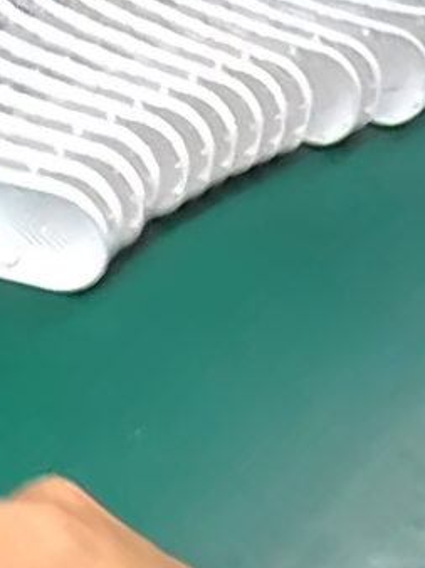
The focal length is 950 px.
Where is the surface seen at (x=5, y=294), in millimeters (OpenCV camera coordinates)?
(-92, 5, 418)

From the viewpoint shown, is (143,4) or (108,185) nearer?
(108,185)

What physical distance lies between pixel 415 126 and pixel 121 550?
0.383 meters

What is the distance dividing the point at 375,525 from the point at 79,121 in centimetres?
21.9

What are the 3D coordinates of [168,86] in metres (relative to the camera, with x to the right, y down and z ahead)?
(-0.021, -0.093, 0.456)

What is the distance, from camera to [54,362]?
403 millimetres

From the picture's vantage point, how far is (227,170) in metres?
0.465

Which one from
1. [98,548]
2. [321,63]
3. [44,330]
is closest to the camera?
[98,548]

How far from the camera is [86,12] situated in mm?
505

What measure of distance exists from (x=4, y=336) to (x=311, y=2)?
0.826 feet

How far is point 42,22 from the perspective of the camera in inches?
19.43

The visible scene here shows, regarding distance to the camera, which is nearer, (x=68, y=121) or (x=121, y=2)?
(x=68, y=121)

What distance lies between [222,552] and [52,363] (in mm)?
110

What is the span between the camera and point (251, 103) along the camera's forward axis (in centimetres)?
46.7

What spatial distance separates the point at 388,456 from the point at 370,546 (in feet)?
0.152

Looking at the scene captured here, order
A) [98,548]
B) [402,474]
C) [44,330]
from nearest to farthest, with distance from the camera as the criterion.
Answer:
1. [98,548]
2. [402,474]
3. [44,330]

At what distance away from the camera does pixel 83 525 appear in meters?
0.228

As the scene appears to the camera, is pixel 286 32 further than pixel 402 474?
Yes

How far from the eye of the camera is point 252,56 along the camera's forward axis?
0.484 m

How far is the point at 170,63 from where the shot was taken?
18.51 inches

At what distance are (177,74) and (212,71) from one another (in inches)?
0.70

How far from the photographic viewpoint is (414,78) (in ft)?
1.690

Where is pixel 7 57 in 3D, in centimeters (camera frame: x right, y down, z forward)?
(-10.1, -11.1, 46.9)
